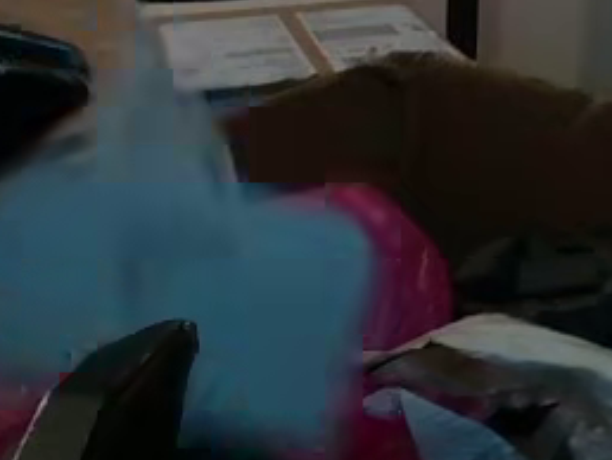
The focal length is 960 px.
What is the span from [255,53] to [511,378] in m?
0.603

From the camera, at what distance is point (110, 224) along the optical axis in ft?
0.679

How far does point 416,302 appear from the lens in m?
0.302

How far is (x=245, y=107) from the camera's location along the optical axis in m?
0.380

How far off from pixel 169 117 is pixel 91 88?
0.061 ft

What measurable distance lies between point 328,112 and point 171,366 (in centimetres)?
31.1

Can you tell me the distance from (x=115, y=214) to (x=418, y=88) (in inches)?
9.76

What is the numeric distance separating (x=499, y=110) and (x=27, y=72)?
10.22 inches

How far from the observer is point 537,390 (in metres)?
0.247

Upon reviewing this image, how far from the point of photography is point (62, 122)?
197 millimetres

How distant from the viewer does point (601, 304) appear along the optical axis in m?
0.312

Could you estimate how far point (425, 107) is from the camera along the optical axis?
43.1 cm

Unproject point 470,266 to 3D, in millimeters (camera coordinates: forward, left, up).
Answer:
(336, -58, -13)

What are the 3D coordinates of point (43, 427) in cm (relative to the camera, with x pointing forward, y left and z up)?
(8.3, 2.2, -1.7)

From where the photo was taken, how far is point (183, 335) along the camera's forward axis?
0.349 feet

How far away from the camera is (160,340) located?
0.334ft

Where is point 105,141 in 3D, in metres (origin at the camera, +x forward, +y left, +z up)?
(0.203, 0.041, 0.019)
